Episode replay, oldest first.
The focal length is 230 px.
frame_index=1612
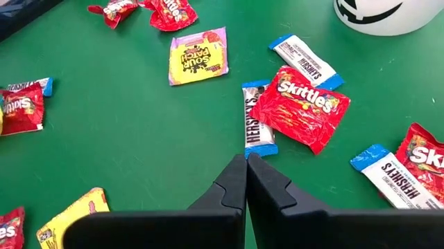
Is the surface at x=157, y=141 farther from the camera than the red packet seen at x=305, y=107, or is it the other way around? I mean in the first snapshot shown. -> The surface at x=157, y=141 sits farther back.
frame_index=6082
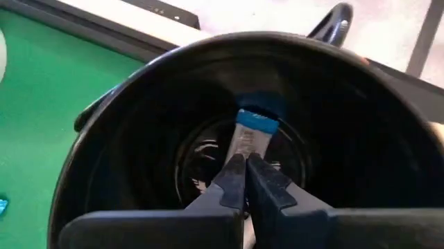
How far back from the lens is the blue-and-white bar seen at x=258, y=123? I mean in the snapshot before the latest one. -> The depth is 23.5 cm.
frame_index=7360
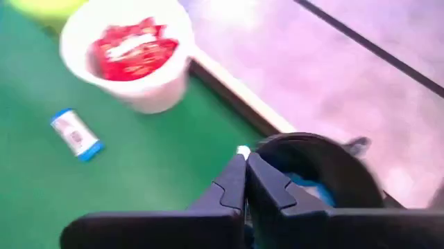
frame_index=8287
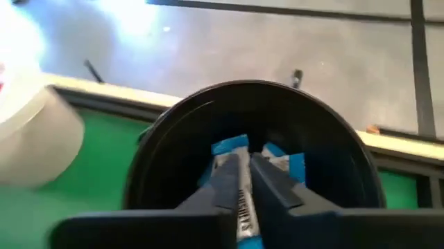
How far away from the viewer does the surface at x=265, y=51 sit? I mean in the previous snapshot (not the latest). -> About 147.9 cm from the camera.
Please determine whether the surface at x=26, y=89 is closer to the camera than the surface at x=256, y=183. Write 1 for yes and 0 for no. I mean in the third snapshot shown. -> 0
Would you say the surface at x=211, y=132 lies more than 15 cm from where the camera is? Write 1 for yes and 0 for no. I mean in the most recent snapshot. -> 1
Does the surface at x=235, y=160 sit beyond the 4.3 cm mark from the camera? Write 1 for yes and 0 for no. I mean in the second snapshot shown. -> 1
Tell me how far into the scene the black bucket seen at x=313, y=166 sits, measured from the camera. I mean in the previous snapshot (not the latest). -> Looks like 27.9 cm.
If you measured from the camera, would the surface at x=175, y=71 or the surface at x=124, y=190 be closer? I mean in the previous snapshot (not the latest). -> Pretty sure it's the surface at x=175, y=71.
